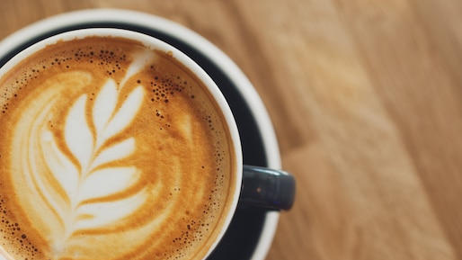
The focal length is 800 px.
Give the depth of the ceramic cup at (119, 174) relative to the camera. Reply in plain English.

The camera is 30.4 cm from the ceramic cup at (119, 174).

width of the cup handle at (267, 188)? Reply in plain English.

1.5 cm wide.

